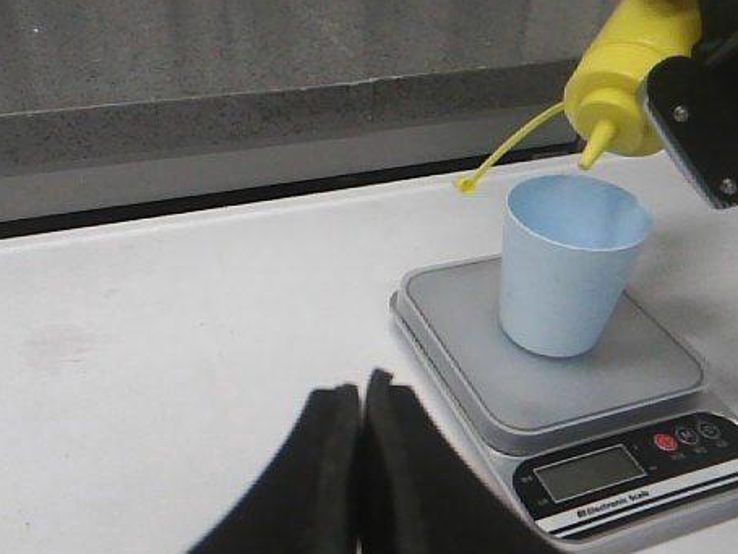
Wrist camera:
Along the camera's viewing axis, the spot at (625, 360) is 45 centimeters out.
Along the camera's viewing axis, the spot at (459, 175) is 69 centimeters out.
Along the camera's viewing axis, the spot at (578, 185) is 45 centimeters out.
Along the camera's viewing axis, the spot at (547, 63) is 66 centimeters out.
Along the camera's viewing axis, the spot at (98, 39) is 63 centimeters out.
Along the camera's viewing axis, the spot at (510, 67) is 65 centimeters out.
